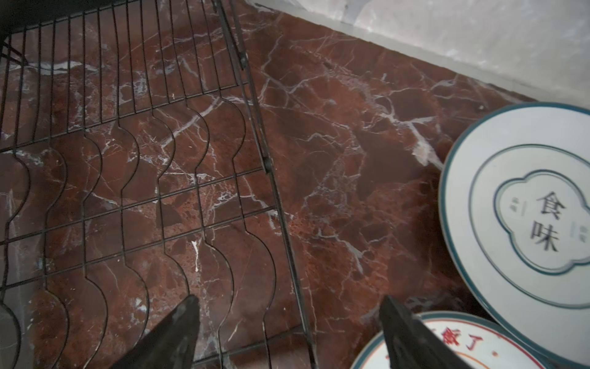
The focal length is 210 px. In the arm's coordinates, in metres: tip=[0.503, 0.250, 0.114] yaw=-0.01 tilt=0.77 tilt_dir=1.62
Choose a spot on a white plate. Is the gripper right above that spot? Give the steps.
White plate: pixel (515, 192)
Where the gripper would land: (294, 282)
Error right in the image ≈ 0.203 m
Error up in the image ≈ 0.073 m
Image right, in the arm's axes = (cos(yaw), sin(yaw)) = (cos(-0.01), sin(-0.01)) = (1.000, -0.010)
Image up, in the arm's axes = (-sin(yaw), cos(yaw)) = (0.010, 1.000)
Move = error right * image right + error up * image up = 0.203 * (1.000, -0.010) + 0.073 * (0.010, 1.000) = (0.204, 0.071) m
Goal = tip + move = (0.503, 0.250) + (0.204, 0.071) = (0.707, 0.321) m
Distance to move = sqrt(0.204^2 + 0.071^2) = 0.216 m
Lined up (within 0.02 m)? 0.216 >= 0.02, so no
